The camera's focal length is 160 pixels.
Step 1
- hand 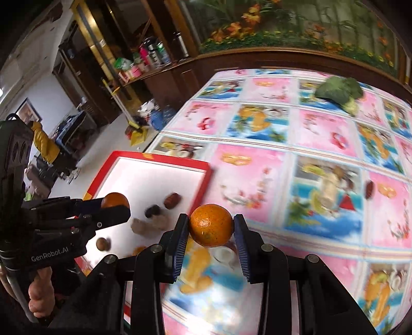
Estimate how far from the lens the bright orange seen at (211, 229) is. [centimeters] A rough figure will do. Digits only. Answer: 11
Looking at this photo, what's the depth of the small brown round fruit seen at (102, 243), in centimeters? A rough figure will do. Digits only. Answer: 21
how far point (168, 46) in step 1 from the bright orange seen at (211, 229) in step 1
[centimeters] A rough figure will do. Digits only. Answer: 161
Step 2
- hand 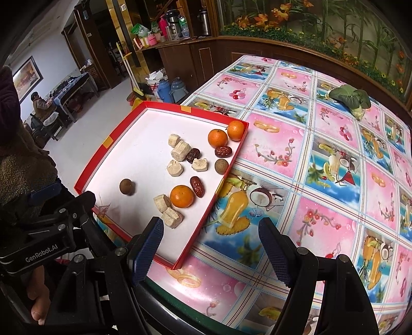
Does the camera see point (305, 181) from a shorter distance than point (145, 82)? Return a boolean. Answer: True
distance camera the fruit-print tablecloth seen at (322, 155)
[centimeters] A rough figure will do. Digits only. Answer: 25
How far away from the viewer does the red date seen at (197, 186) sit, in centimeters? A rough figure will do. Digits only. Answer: 23
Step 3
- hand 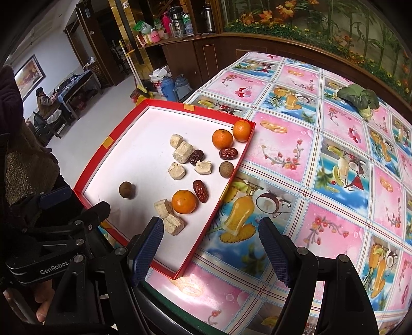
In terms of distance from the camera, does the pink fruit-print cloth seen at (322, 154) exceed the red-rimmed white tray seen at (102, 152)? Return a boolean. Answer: False
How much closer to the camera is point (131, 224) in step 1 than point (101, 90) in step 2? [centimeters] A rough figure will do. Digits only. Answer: 242
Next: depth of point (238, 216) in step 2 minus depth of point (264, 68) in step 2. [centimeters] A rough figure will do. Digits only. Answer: -22
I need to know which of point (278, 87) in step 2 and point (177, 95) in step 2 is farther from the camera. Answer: point (177, 95) in step 2
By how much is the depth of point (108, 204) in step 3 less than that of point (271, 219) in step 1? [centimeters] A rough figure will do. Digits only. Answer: 5
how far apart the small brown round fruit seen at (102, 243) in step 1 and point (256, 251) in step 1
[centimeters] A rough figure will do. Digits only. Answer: 26
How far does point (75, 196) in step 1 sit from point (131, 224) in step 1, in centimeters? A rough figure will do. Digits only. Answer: 253
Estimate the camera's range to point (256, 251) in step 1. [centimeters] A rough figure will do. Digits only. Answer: 8
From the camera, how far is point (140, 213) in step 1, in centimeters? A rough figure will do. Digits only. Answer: 25
